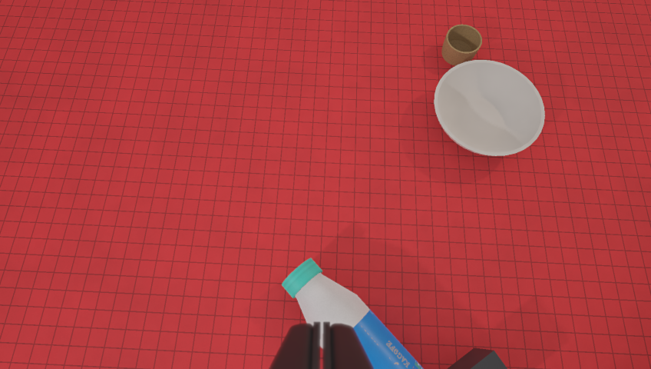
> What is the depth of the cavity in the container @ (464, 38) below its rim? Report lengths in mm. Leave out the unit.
19
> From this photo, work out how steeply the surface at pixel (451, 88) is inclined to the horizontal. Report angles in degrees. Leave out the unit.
52
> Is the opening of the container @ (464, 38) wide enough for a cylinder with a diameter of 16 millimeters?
yes
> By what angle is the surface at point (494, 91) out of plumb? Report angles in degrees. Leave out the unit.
48
